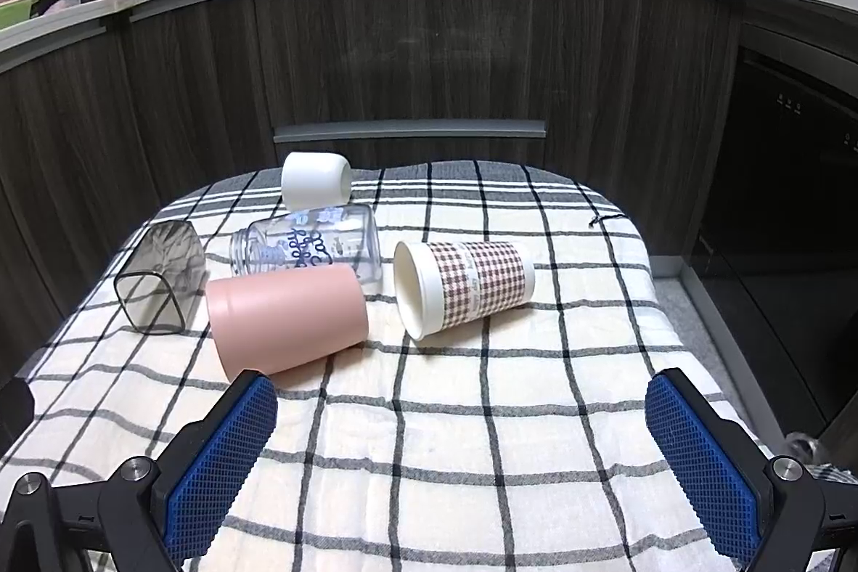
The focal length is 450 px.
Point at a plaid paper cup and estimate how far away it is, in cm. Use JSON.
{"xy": [447, 285], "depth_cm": 30.1}
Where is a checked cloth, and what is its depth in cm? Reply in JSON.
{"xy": [467, 508], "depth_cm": 21.8}
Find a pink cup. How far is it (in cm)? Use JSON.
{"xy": [274, 321], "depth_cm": 26.9}
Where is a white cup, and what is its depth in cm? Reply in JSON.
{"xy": [314, 181], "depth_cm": 45.0}
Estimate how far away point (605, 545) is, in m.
0.191
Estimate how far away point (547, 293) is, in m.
0.374
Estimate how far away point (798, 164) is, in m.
0.595
